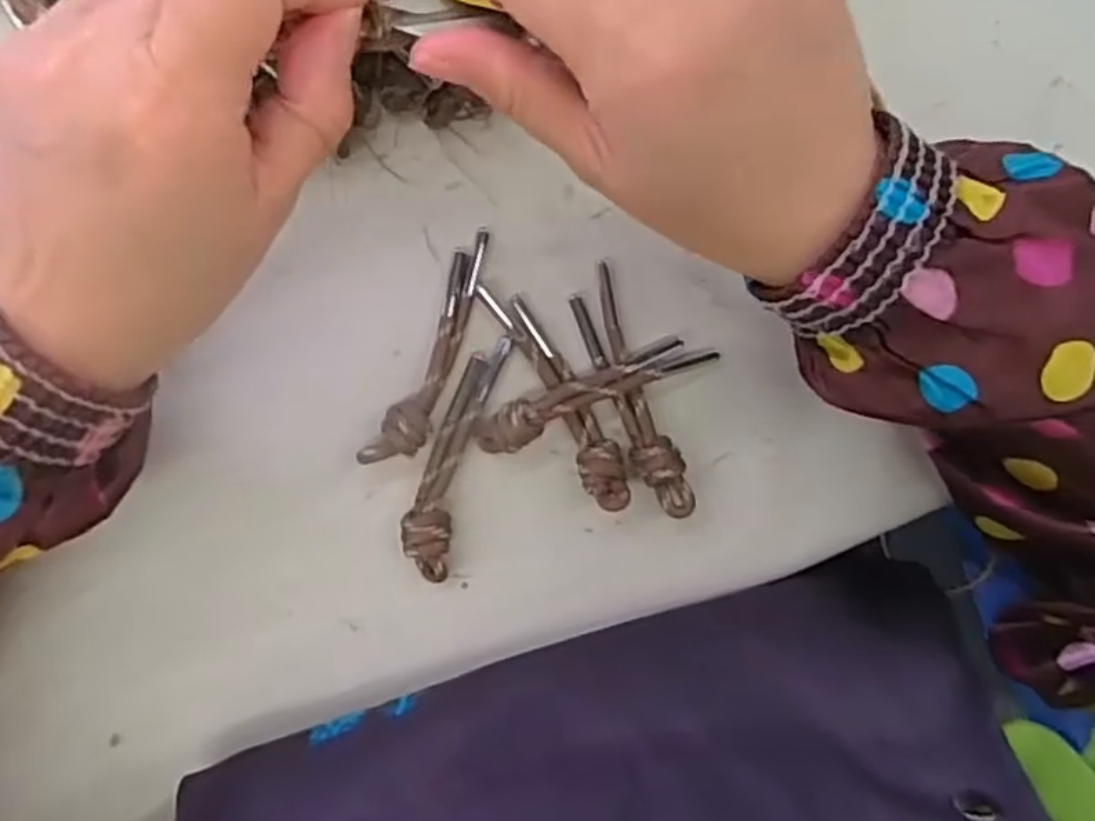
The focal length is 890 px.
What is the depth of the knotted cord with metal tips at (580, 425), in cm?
30.4
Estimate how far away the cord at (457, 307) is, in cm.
30.4
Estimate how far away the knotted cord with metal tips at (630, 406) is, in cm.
30.7
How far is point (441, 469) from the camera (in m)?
0.30
